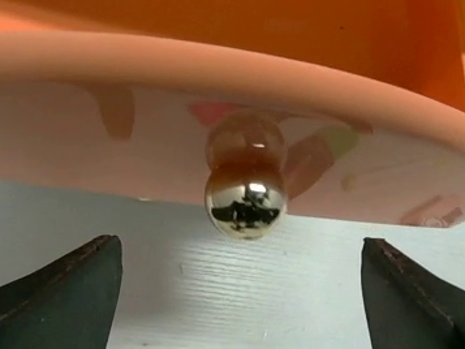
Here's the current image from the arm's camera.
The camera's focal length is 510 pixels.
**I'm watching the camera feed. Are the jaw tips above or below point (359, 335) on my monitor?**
above

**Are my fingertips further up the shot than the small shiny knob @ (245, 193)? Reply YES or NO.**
NO

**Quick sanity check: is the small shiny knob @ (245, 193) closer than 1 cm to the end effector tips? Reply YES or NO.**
NO

